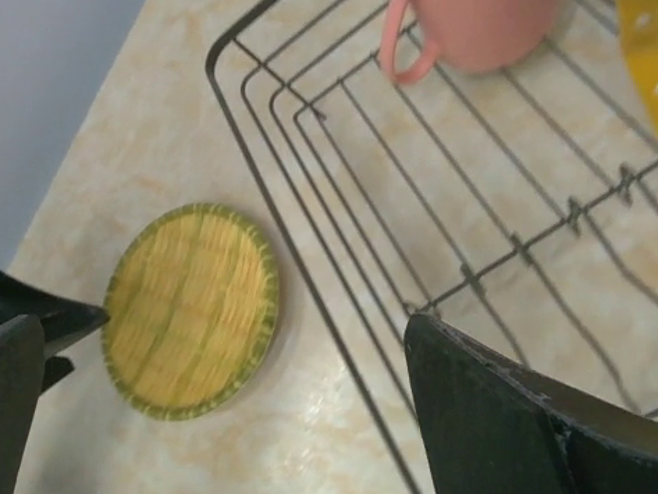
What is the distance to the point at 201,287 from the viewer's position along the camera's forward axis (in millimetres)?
490

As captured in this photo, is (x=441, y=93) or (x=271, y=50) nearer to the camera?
(x=441, y=93)

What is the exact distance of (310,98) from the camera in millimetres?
512

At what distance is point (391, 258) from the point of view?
0.436 m

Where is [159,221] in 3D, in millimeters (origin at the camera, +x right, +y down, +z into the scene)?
(-149, -22, 514)

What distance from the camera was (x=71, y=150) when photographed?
0.640 m

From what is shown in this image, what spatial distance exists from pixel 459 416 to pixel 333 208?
1.168 ft

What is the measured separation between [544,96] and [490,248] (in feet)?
0.360

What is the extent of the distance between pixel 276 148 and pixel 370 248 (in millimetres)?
132

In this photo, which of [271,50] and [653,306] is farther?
[271,50]

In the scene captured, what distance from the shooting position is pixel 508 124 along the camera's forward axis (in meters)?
0.429

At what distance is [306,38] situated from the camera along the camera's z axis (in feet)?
1.754

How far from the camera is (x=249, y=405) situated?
45.0cm

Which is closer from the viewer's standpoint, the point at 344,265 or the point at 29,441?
the point at 344,265

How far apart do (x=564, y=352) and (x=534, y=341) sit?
1.7 cm

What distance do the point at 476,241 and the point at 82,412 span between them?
368mm

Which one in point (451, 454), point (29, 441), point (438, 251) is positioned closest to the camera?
point (451, 454)

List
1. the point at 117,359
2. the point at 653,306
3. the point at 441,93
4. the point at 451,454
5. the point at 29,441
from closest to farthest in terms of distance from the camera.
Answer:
the point at 451,454 → the point at 653,306 → the point at 441,93 → the point at 117,359 → the point at 29,441

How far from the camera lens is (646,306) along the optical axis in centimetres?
36.2

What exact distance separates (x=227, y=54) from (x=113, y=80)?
0.525 feet

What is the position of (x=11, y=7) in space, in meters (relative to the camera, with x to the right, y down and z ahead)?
(-0.339, -0.258, 0.599)

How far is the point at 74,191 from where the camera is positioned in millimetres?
618

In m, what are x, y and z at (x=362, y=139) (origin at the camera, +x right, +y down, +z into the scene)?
(0.024, -0.083, 0.477)
